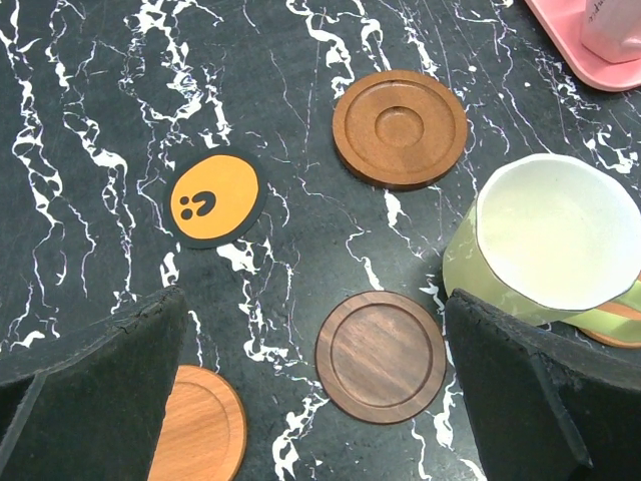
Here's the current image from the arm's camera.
<question>Hit the light orange coaster at (200,426) from its left side, as seen in the image: would it move toward the picture's middle?
[A] yes
[B] no</question>
<answer>A</answer>
<question>Suppose the orange face-print coaster at (216,198) gets flicked horizontally so it leaves the picture as soon as possible. Does it go left or right?
[A] left
[B] right</question>
<answer>A</answer>
